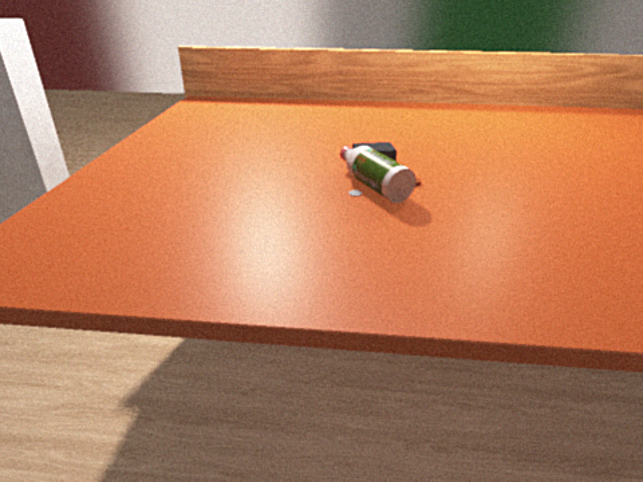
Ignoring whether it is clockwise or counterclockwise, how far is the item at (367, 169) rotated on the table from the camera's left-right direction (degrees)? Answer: 61 deg
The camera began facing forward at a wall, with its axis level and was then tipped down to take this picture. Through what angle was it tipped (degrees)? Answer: 31 deg
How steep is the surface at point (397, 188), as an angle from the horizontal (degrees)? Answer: 90 deg
